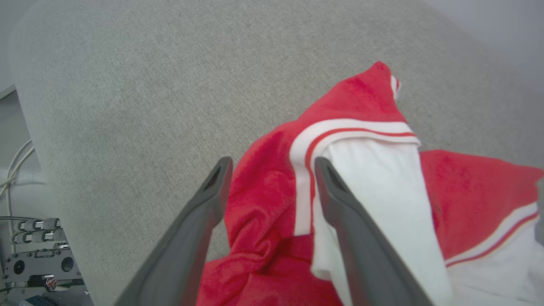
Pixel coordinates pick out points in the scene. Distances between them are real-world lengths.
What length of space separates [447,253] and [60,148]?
35.7 cm

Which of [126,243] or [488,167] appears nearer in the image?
[488,167]

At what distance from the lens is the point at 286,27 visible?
0.757 feet

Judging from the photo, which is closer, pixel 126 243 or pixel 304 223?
pixel 304 223

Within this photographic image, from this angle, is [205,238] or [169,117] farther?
[169,117]

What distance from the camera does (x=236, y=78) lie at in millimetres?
209

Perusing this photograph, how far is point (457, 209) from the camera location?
0.411ft

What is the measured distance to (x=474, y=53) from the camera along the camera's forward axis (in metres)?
0.225

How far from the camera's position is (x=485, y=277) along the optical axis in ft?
0.429

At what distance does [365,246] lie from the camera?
64 millimetres

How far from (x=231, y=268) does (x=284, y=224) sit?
44mm

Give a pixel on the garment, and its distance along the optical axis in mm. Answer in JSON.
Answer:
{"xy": [263, 199], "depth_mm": 145}

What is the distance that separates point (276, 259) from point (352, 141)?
0.303 feet

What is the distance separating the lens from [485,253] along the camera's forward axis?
0.128 m

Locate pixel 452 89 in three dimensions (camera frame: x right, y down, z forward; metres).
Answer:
(0.184, -0.062, 0.202)

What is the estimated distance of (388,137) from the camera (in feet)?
0.399

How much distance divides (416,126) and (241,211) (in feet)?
0.561

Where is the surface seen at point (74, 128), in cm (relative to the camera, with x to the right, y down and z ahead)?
(-21.2, -2.4, 21.6)
